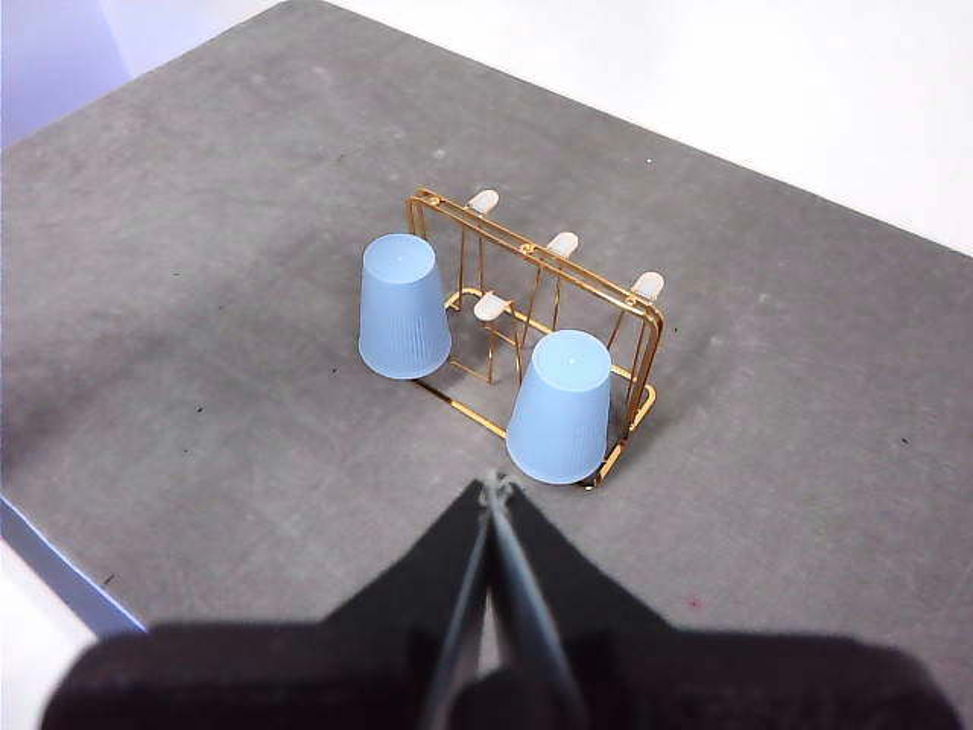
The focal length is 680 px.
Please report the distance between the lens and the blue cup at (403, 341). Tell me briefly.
It's roughly 55.4 cm from the lens.

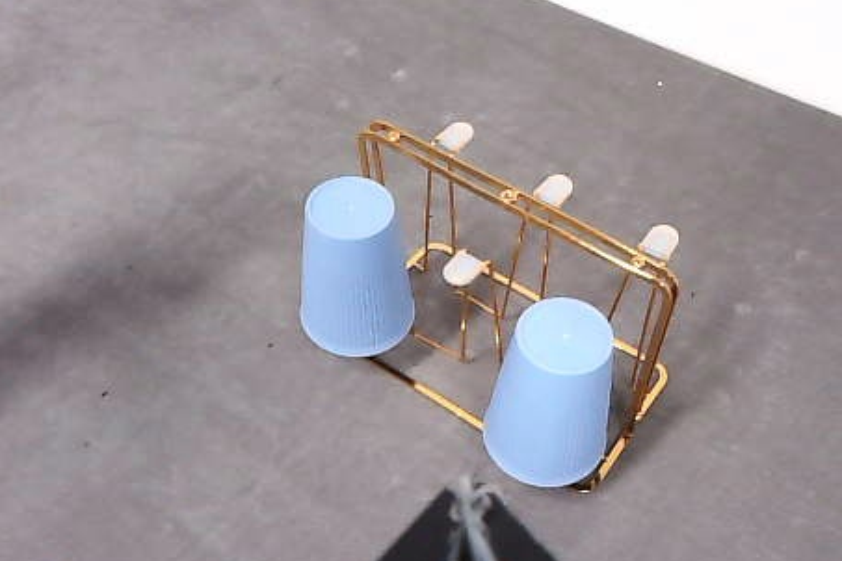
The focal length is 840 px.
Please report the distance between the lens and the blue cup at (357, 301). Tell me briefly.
It's roughly 54.1 cm from the lens.

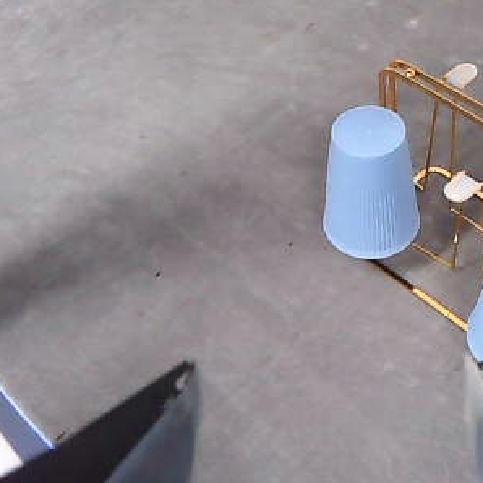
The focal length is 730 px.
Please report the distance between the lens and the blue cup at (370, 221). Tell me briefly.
It's roughly 56.4 cm from the lens.

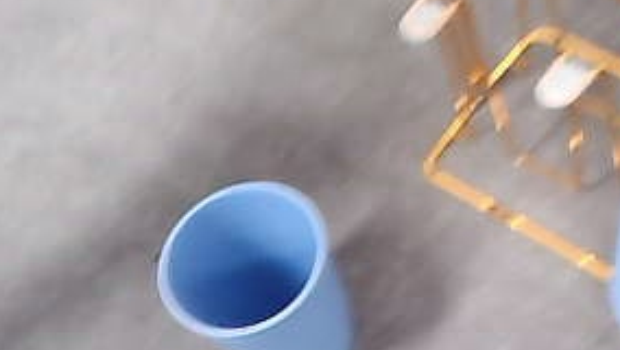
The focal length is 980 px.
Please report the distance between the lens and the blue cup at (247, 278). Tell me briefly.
It's roughly 54.6 cm from the lens.

